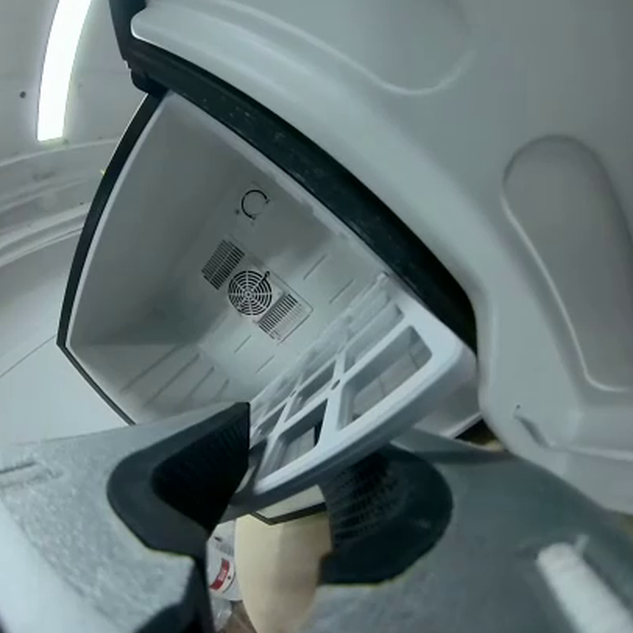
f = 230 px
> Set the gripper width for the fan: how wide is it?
I'd estimate 81 mm.
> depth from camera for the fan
Close to 412 mm.
